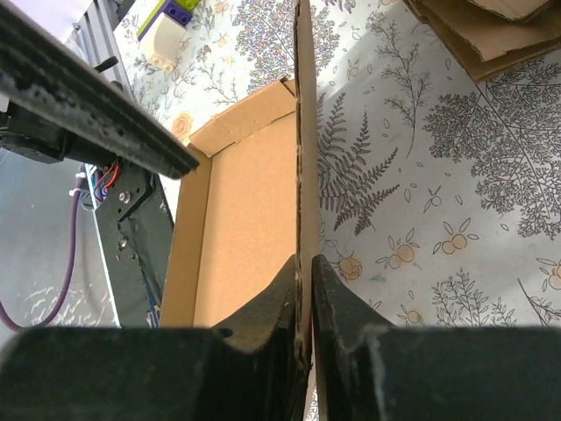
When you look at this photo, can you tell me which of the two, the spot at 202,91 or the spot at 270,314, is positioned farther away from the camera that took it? The spot at 202,91.
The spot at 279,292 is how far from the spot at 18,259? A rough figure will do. 695 mm.
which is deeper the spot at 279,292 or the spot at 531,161 The spot at 531,161.
